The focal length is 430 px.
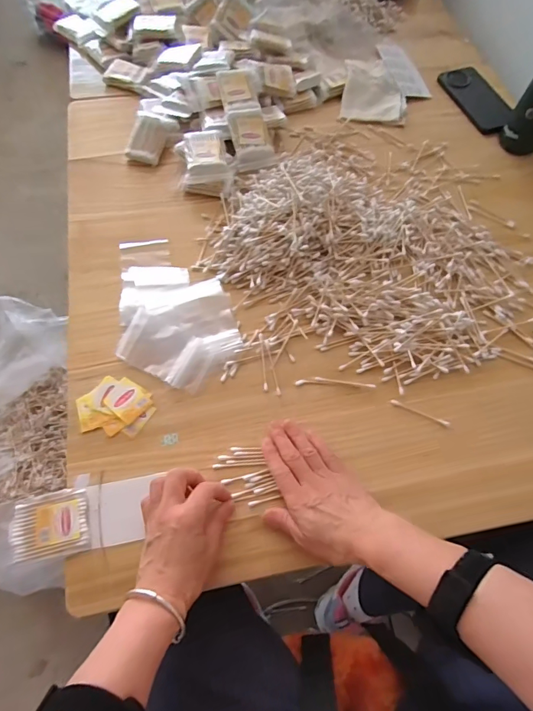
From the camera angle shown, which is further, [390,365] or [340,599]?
[340,599]

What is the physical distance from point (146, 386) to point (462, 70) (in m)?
0.726

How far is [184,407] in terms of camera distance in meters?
0.498

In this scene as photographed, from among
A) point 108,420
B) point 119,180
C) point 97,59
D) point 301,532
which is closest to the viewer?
point 301,532

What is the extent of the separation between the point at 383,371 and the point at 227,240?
0.265 m

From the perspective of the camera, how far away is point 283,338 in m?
0.529

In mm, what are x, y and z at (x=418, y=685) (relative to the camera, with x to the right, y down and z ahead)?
(150, 327, 425)

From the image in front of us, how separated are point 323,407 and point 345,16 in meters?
0.729

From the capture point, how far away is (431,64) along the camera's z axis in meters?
0.758

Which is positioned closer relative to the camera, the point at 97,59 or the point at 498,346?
the point at 498,346

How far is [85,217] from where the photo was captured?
613 millimetres

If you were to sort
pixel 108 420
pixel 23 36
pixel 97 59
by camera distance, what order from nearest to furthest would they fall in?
pixel 108 420
pixel 97 59
pixel 23 36

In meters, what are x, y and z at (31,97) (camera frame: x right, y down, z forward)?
(-0.861, -0.945, 1.573)

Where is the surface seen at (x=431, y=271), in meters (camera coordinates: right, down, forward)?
(0.218, -0.111, 0.568)

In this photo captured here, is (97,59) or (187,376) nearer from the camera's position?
(187,376)

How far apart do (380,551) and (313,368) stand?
8.54 inches

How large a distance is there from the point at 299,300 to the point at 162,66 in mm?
495

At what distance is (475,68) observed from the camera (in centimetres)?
73.4

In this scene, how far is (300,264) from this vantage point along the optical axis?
0.554m

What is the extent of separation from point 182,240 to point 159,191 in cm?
9.5

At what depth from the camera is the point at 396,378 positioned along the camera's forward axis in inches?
19.91

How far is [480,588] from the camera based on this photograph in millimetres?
319

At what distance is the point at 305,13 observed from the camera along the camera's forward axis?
763 mm
